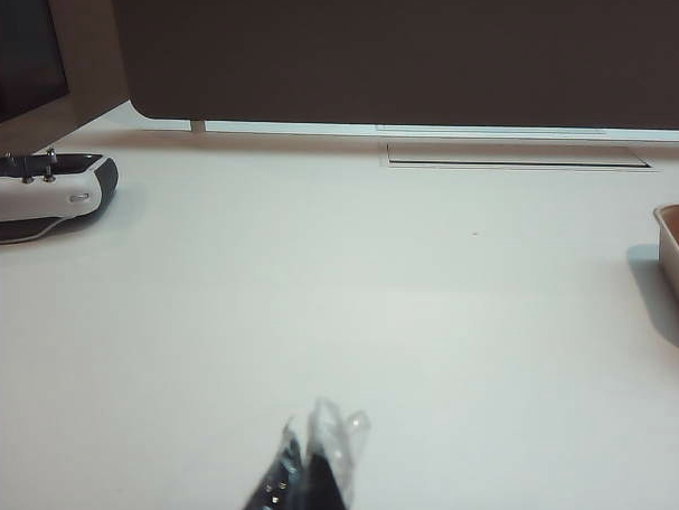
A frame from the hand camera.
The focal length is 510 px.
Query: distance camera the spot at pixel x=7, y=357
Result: 0.360 m
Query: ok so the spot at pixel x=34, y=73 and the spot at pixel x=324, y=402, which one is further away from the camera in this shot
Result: the spot at pixel x=34, y=73
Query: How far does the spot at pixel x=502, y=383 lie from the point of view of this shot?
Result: 0.336 m
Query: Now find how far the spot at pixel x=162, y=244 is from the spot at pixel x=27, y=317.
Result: 0.139 m
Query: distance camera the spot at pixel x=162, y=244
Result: 0.509 m
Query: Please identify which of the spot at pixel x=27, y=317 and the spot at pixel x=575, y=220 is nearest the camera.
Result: the spot at pixel x=27, y=317
